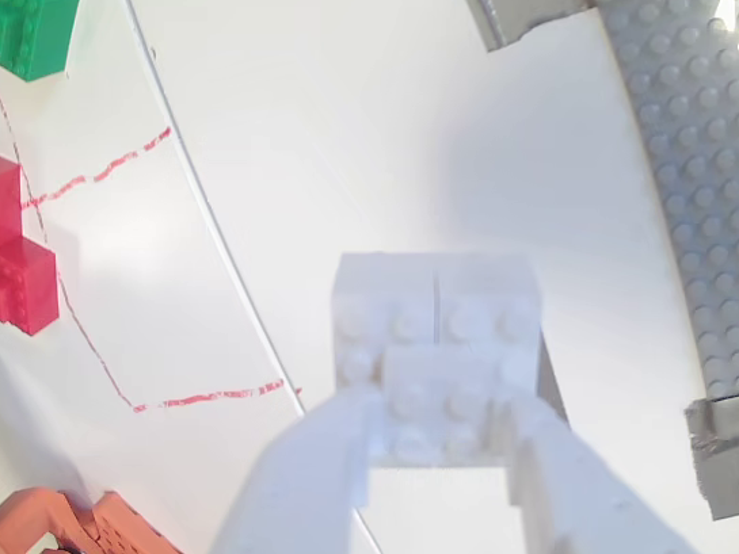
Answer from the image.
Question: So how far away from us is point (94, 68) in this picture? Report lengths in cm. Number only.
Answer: 23.3

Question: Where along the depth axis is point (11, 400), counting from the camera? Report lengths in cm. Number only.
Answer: 35.0

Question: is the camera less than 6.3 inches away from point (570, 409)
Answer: no

